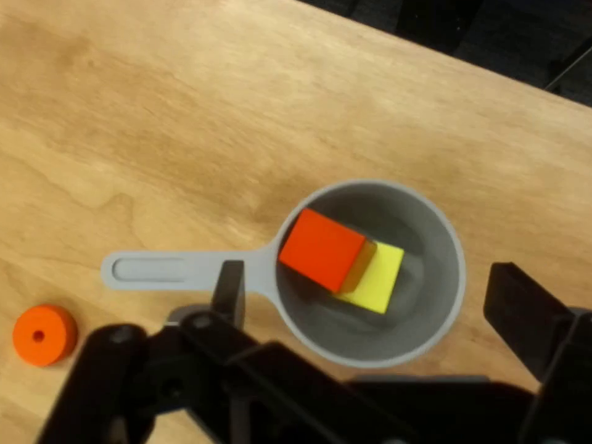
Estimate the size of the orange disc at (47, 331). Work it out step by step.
Actual size: about 3.7 cm
Opposite edges: (15, 348), (73, 319)
Apparent size = sqrt((73 - 15)^2 + (348 - 319)^2) = 65 px
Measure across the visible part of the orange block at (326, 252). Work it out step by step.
Actual size: about 2.7 cm
Opposite edges: (313, 280), (341, 224)
Apparent size = sqrt((341 - 313)^2 + (280 - 224)^2) = 63 px
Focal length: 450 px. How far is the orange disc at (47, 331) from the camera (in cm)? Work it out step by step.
Distance from the camera = focal length * actual size / apparent size = 450 * 3.7 / 65 = 25.6 cm
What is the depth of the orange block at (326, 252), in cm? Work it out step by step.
Distance from the camera = focal length * actual size / apparent size = 450 * 2.7 / 63 = 19.3 cm
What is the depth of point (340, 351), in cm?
21.1
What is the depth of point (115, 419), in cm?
8.3
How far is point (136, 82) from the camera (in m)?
0.286
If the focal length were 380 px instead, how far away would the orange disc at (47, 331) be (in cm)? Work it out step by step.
Distance from the camera = focal length * actual size / apparent size = 380 * 3.7 / 65 = 21.6 cm
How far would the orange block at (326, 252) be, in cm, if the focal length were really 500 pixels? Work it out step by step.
Distance from the camera = focal length * actual size / apparent size = 500 * 2.7 / 63 = 21.4 cm
